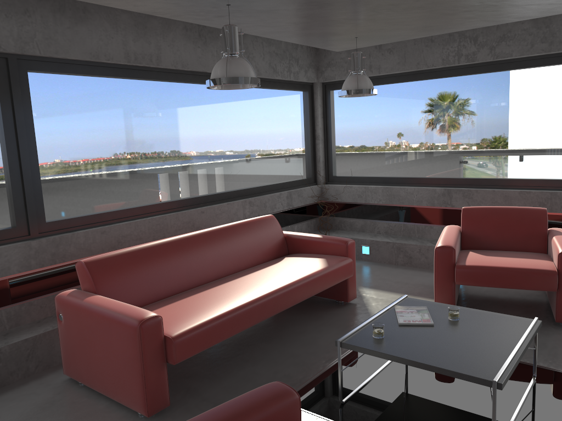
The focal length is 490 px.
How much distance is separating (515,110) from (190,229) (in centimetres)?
398

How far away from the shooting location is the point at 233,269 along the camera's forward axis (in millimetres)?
4558

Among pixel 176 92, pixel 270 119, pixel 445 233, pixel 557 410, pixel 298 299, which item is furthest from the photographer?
pixel 270 119

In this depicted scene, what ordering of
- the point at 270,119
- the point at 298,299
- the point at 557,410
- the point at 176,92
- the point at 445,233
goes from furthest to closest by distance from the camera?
the point at 270,119
the point at 176,92
the point at 445,233
the point at 298,299
the point at 557,410

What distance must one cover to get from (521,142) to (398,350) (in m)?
3.86

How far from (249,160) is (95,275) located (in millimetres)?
3043

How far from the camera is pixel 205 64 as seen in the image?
17.5 ft

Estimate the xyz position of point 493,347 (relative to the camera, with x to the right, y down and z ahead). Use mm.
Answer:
(1254, 810, 2869)

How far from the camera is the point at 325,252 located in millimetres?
4938

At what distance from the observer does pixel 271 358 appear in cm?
381

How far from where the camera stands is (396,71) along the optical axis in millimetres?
6291

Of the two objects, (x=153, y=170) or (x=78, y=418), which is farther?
(x=153, y=170)

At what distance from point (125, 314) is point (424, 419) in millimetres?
1925

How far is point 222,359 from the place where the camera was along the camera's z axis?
3833 mm

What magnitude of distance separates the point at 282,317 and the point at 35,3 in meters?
3.42

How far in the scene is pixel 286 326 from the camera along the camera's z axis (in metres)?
4.43

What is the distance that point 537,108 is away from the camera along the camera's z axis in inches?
218

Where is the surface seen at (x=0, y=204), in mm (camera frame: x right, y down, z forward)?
(-2251, -51, 3910)

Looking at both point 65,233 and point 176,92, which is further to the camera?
point 176,92

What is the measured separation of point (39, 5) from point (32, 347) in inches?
106

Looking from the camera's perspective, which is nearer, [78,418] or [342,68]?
[78,418]

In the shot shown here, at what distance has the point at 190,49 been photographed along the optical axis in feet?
16.9

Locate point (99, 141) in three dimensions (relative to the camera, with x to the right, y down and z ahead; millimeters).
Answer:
(-1698, -645, 4557)
